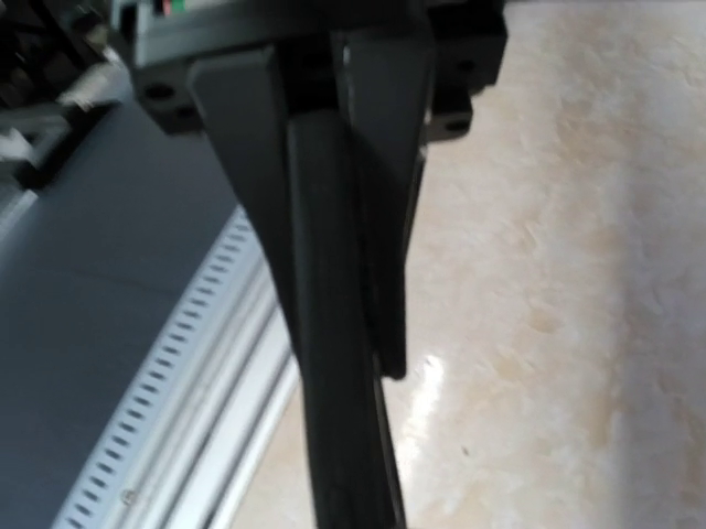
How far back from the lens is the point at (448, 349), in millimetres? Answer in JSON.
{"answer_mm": 336}
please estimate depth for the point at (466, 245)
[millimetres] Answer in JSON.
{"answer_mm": 380}
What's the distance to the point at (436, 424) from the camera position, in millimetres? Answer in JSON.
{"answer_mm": 309}
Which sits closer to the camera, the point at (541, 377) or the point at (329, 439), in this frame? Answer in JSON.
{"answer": "point at (329, 439)"}
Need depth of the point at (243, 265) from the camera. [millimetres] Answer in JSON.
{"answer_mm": 439}
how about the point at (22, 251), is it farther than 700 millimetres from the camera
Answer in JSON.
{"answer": false}
